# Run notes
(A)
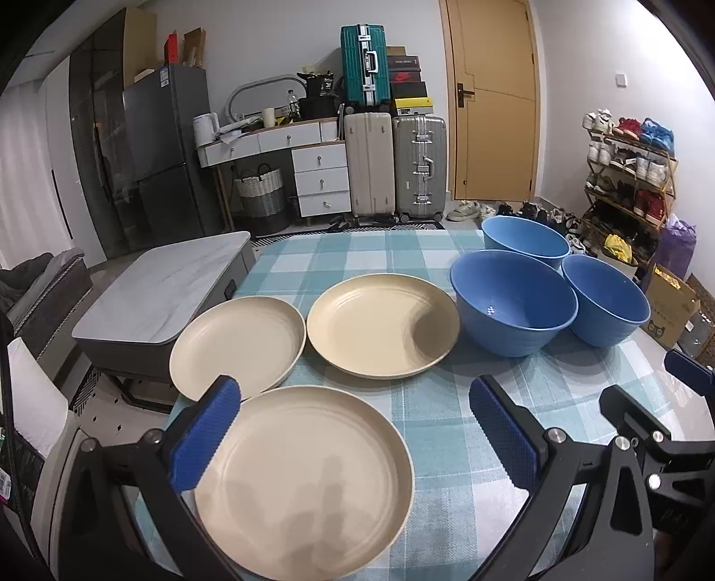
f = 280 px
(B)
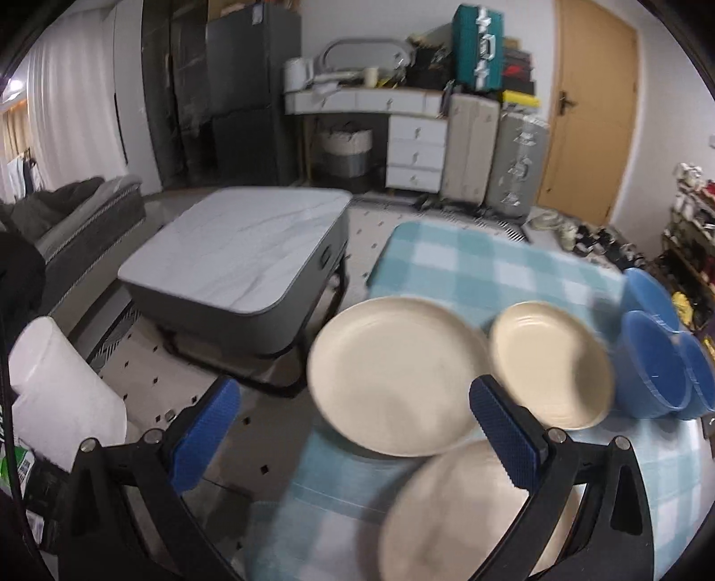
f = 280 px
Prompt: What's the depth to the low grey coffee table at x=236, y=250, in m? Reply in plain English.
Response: Looking through the camera, the low grey coffee table at x=236, y=250 is about 0.64 metres away.

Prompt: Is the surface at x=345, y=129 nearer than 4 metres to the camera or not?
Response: yes

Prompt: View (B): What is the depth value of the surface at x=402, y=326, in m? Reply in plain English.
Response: Relative to the camera, the surface at x=402, y=326 sits at a depth of 0.33 metres.

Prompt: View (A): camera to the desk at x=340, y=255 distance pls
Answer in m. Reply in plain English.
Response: The depth at the desk at x=340, y=255 is 0.56 metres.

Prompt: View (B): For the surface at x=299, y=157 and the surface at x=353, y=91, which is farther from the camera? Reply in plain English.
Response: Of the two, the surface at x=299, y=157 and the surface at x=353, y=91, the farther is the surface at x=299, y=157.

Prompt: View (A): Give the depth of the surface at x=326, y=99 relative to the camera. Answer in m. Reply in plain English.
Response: From the lens, the surface at x=326, y=99 is about 1.39 metres away.

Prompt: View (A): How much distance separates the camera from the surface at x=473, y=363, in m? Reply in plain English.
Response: From the lens, the surface at x=473, y=363 is about 0.30 metres away.

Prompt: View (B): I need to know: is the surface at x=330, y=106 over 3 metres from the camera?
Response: no

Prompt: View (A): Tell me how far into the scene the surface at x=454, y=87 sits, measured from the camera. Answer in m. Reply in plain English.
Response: Along the camera's viewing axis, the surface at x=454, y=87 is 1.63 metres out.

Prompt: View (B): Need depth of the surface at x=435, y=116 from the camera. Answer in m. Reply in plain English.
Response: The surface at x=435, y=116 appears at a camera distance of 1.30 metres.

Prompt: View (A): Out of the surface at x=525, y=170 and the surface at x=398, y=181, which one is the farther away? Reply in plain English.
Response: Of the pair the surface at x=525, y=170 and the surface at x=398, y=181, the one farther out is the surface at x=525, y=170.

